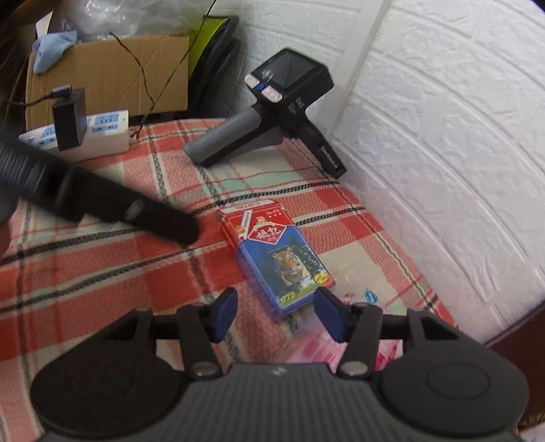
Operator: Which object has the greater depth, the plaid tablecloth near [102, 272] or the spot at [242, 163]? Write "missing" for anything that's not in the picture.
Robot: The spot at [242, 163] is farther.
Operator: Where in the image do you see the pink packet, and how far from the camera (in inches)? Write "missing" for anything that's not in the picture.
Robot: [317, 347], 5 in
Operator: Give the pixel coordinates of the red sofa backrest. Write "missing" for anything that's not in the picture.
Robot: missing
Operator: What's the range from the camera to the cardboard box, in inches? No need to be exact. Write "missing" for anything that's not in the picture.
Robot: I'd estimate 12 in.
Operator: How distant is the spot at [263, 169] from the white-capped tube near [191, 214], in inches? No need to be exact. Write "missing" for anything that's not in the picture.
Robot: missing
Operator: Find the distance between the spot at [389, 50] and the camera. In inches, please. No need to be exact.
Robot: It's roughly 9 in from the lens.
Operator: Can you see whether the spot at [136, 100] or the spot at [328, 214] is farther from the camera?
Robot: The spot at [136, 100] sits farther back.
